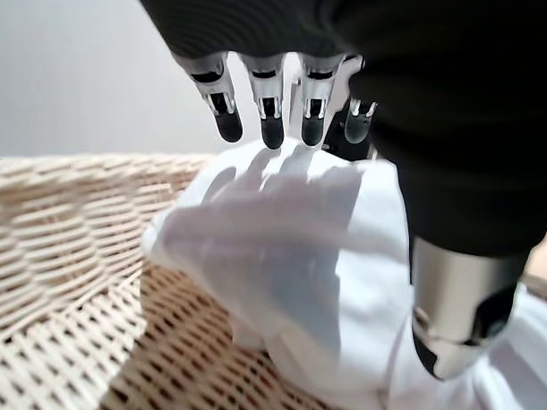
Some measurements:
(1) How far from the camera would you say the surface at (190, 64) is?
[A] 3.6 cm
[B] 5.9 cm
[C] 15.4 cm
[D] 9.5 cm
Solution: [D] 9.5 cm
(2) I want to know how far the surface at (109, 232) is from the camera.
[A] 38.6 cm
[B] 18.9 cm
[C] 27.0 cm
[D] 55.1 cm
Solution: [B] 18.9 cm
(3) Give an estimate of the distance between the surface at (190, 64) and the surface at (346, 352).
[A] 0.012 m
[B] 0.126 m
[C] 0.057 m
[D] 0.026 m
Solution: [B] 0.126 m
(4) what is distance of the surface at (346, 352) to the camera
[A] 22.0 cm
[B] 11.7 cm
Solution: [B] 11.7 cm
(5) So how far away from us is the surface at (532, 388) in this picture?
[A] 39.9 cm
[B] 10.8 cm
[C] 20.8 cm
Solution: [B] 10.8 cm
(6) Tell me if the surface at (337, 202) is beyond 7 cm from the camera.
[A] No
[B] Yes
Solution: [B] Yes
